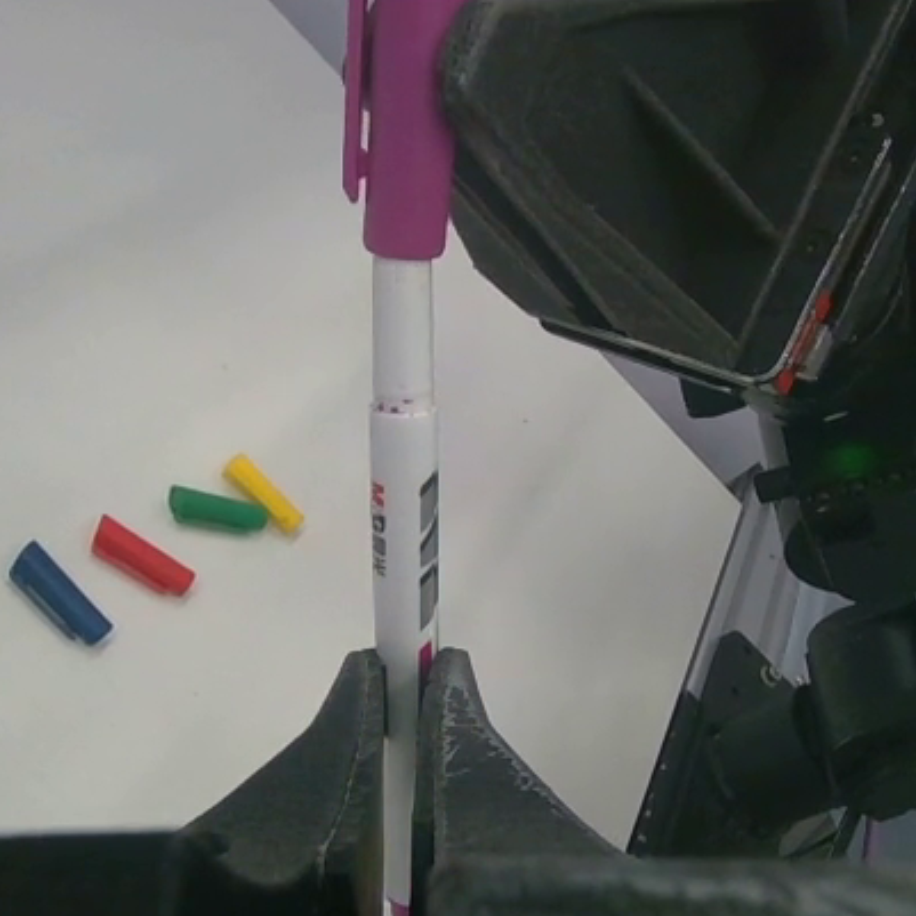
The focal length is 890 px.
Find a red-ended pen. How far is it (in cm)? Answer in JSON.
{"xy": [117, 547], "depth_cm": 33.3}
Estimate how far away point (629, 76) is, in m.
0.123
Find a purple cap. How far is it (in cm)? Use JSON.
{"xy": [396, 35], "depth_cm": 10.1}
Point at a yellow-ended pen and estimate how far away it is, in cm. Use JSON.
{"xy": [245, 473], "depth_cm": 38.8}
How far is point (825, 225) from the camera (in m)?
0.158
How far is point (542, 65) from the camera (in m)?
0.110
